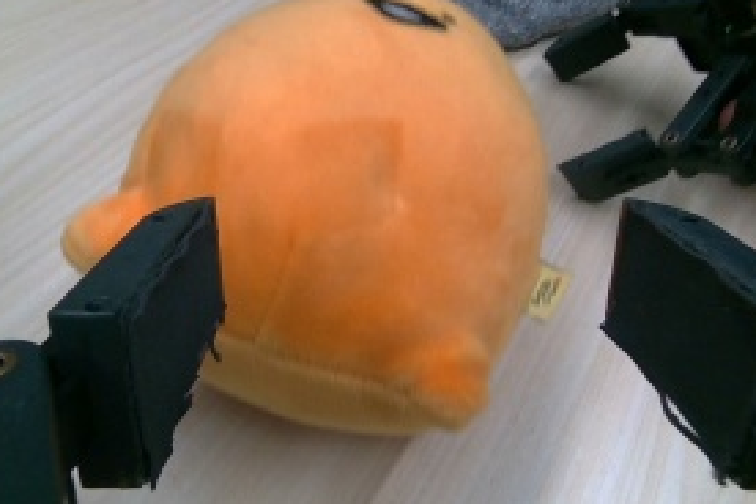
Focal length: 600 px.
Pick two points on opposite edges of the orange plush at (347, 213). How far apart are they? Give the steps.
Actual size ≈ 13.0 cm
Edge pixels: (223, 391), (479, 25)
Size in the image = √((479 - 223)² + (391 - 25)²) = 447 px
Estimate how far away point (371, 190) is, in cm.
14.5
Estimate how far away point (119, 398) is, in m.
0.070
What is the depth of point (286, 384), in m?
0.153
